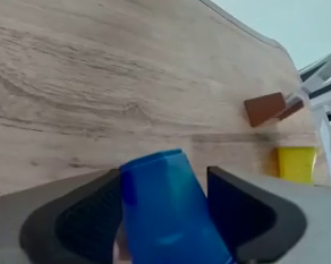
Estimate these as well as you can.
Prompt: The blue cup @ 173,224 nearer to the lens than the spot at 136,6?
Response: yes

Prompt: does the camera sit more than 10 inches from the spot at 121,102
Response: no

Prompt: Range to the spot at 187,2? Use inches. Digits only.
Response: 9.6

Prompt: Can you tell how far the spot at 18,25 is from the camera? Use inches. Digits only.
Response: 4.0

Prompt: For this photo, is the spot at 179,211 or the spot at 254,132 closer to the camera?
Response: spot at 179,211

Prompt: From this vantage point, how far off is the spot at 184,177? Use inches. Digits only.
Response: 4.2

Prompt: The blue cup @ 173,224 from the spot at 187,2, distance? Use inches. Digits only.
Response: 12.4

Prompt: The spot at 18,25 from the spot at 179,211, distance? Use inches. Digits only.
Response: 7.5

